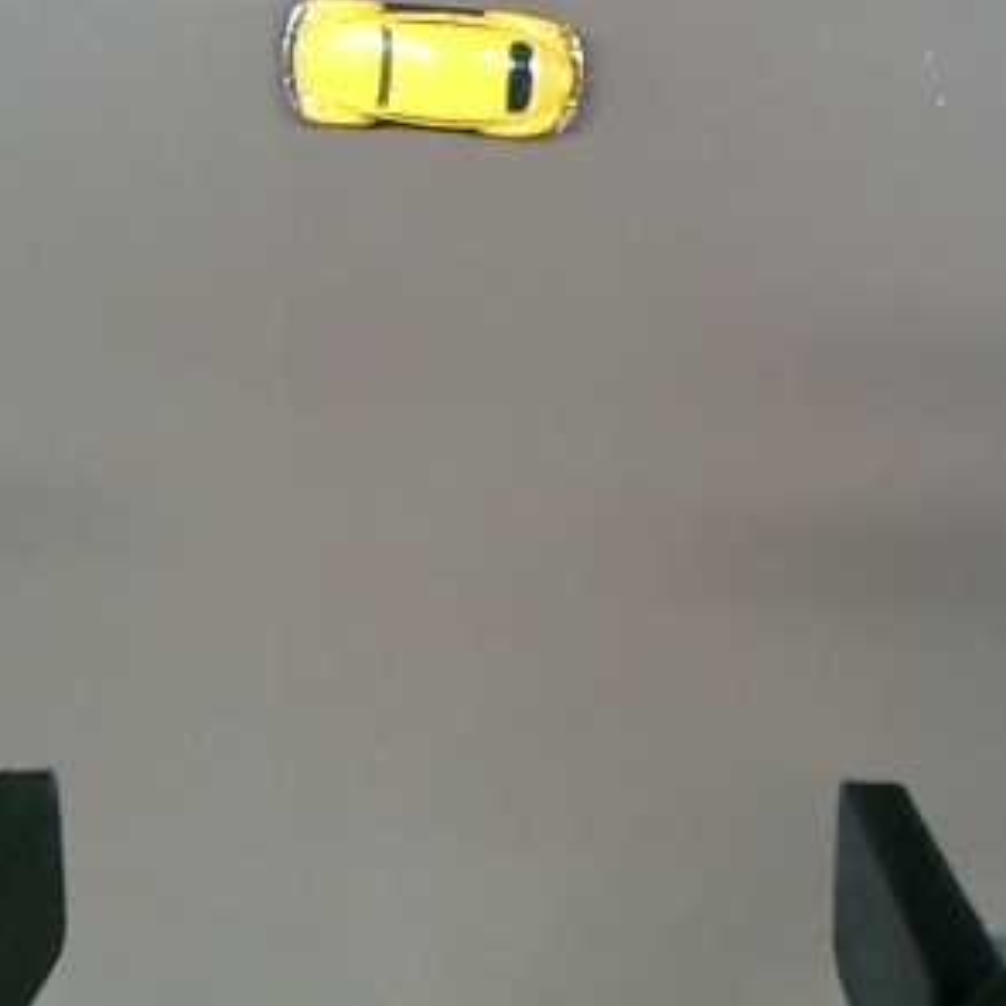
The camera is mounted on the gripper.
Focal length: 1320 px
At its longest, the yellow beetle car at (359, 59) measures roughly 0.113 meters.
